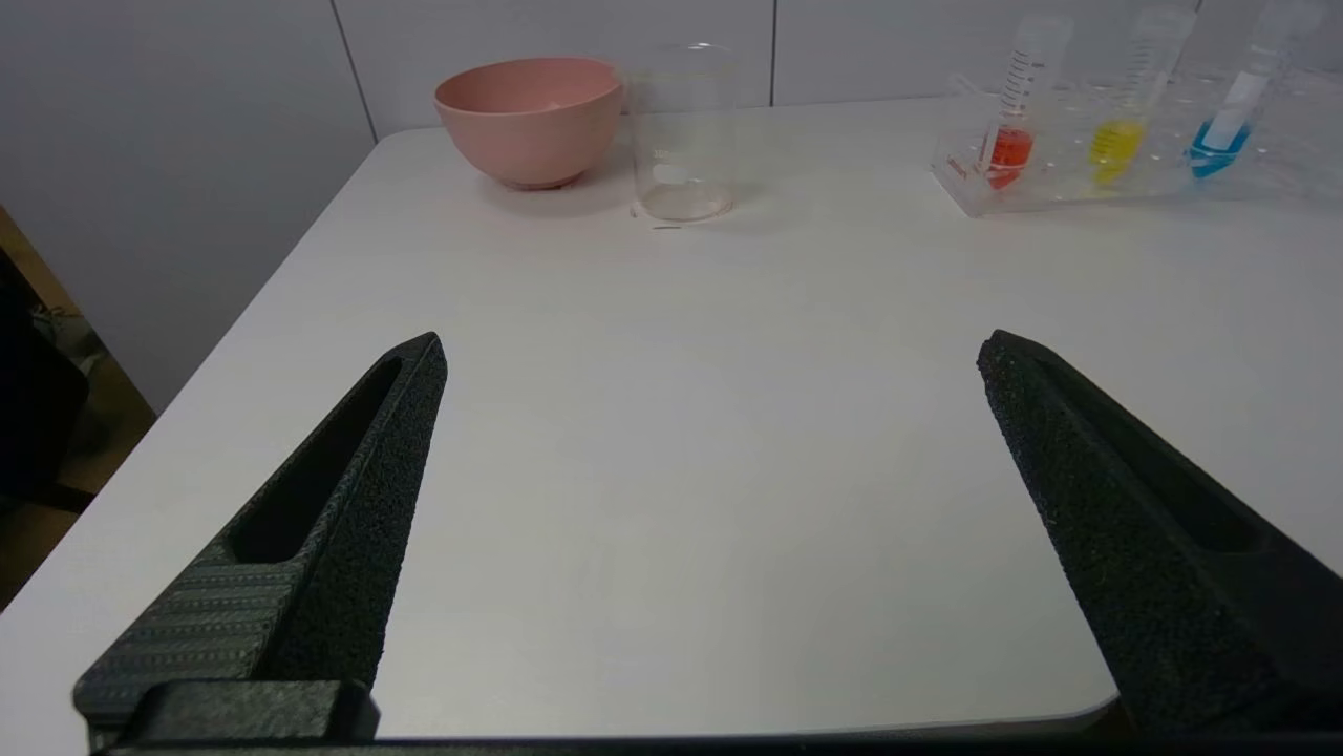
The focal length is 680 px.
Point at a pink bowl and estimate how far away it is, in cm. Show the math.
Position in the image: (548, 138)
Opposite edges: (446, 129), (617, 118)
Span in the image = √((617 - 446)² + (129 - 118)²) = 171 px
Actual span ≈ 12.7 cm
Distance from the camera = focal length · actual span / span in the image = 680 · 12.7 / 171 = 50.5 cm
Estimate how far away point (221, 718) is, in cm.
5.6
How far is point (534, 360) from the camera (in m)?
0.379
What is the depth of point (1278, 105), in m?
0.564
